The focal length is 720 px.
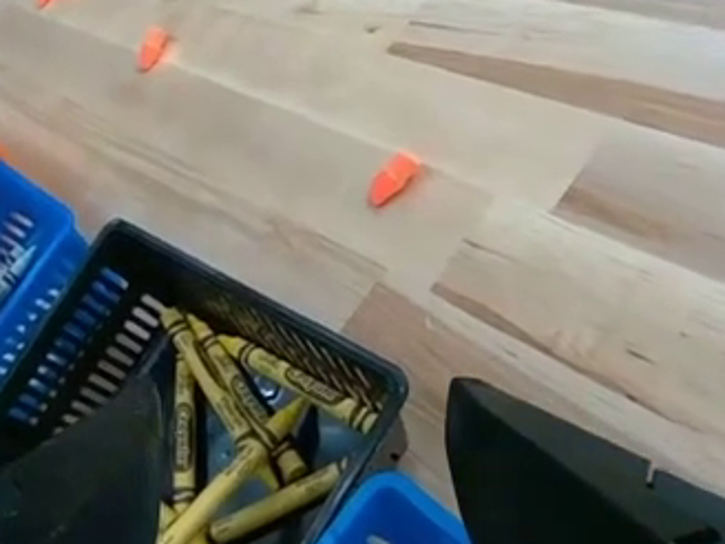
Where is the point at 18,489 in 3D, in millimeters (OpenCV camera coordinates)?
(-33, 21, 63)

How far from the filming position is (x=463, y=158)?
0.300m

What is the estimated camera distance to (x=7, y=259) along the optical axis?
375mm

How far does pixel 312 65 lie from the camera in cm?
36.0

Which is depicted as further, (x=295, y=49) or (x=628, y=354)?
(x=295, y=49)

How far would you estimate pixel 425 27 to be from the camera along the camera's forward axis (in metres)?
0.340

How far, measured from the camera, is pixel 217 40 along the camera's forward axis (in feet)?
1.312

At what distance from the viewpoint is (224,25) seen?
404 millimetres

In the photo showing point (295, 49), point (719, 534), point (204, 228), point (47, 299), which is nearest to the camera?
point (719, 534)

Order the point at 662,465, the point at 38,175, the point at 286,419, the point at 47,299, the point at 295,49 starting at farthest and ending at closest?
the point at 38,175 → the point at 295,49 → the point at 47,299 → the point at 286,419 → the point at 662,465

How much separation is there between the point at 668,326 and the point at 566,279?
3.5cm

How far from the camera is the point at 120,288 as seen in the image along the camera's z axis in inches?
11.65

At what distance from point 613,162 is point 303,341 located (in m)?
0.129

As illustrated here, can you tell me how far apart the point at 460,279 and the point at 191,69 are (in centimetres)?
21.7

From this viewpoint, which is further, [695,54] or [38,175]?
[38,175]

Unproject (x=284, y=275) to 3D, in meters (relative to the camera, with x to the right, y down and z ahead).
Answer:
(-0.035, 0.001, 0.309)

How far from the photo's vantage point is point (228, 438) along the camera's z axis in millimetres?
281

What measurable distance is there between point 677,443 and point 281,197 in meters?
0.186

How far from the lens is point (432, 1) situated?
34.5cm

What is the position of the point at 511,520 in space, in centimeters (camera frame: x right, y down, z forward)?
(1.7, 3.0, 8.8)

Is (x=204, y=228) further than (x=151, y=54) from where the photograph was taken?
No

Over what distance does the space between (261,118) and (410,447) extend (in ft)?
0.608

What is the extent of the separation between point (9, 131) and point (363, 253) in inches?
11.66
